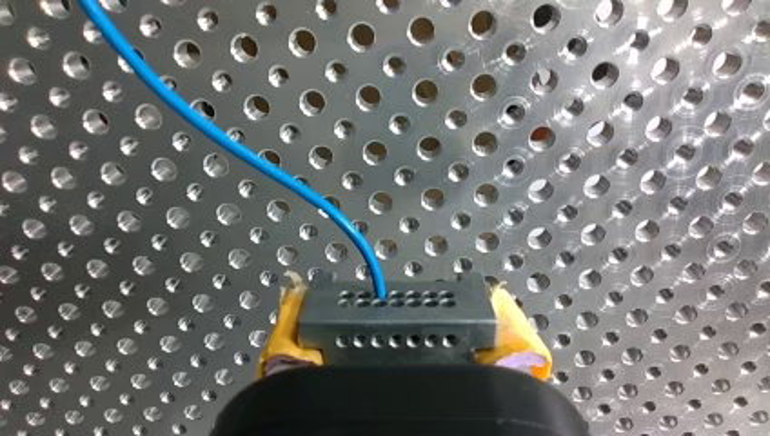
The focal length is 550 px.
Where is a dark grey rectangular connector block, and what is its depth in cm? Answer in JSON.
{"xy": [425, 326], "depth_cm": 11.0}
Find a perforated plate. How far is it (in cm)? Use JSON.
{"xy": [531, 135], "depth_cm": 19.9}
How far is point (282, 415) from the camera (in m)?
0.077
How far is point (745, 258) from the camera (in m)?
0.215
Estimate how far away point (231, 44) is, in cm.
18.7
